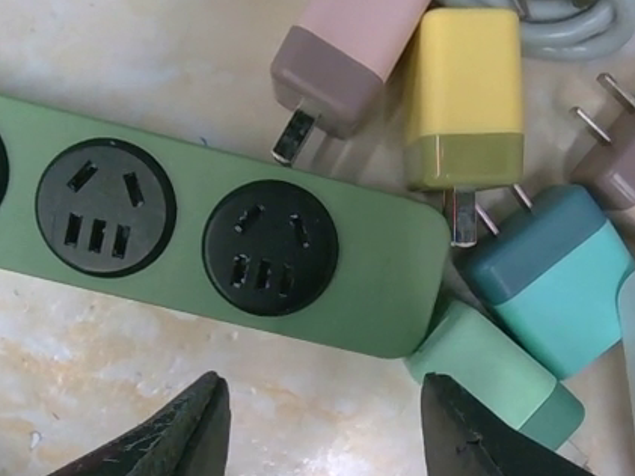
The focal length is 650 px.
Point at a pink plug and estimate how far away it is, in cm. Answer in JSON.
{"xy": [344, 44], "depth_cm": 16.0}
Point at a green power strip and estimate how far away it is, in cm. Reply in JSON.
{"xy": [367, 312], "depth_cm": 18.3}
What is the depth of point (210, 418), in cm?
11.7
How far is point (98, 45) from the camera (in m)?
0.195
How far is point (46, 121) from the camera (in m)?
0.170
